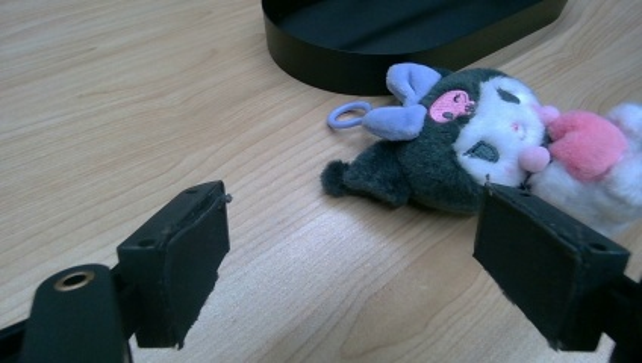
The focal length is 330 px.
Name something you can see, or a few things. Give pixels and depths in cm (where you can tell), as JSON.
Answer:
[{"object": "purple ring", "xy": [349, 115]}, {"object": "plush", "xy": [468, 136], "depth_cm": 13.5}]

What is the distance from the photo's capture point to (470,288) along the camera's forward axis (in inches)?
5.51

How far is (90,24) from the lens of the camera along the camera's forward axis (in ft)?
0.907

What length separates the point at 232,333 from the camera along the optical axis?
12.9cm

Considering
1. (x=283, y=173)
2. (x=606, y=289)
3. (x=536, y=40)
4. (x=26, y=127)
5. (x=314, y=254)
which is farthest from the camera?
(x=536, y=40)

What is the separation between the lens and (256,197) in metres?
0.168

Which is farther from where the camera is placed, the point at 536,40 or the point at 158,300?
the point at 536,40

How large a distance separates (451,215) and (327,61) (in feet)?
0.388

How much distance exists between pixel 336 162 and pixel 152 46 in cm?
19.3

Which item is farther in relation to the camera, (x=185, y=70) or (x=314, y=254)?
(x=185, y=70)

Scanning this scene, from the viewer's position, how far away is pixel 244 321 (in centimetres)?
13.2

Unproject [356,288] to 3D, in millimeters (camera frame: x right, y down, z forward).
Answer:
(15, 45, 140)

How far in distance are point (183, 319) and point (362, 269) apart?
0.087 meters

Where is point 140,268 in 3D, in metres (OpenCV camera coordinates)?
(-0.036, 0.017, 0.065)

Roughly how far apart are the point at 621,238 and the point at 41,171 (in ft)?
0.973

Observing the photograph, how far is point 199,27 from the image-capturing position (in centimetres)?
27.3

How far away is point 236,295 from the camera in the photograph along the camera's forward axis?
0.138 meters

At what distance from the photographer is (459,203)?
0.459 feet
